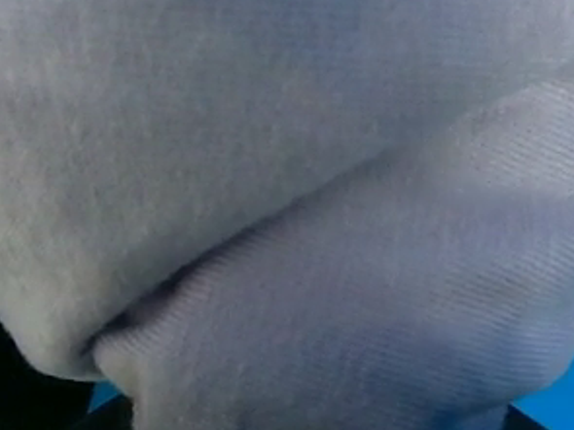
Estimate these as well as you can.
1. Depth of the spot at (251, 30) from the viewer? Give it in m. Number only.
0.068
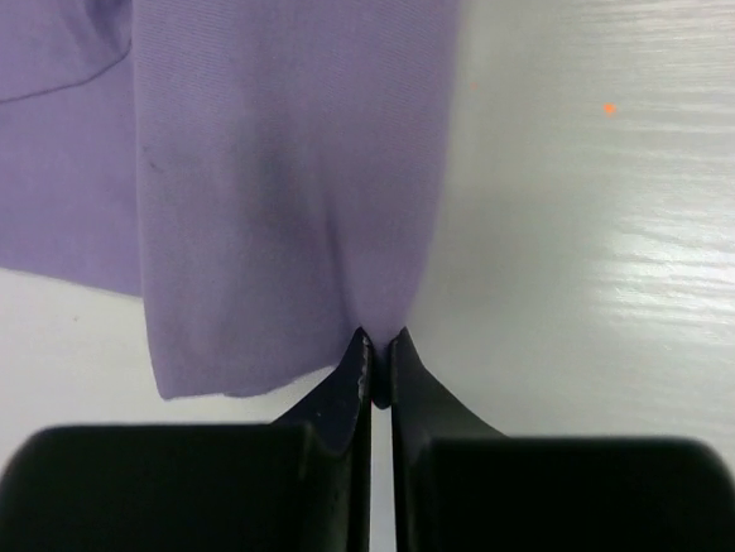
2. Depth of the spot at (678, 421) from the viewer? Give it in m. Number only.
0.142
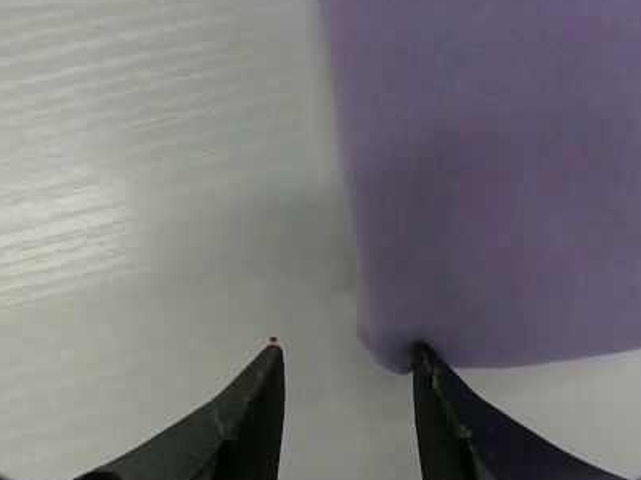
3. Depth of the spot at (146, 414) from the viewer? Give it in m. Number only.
0.168
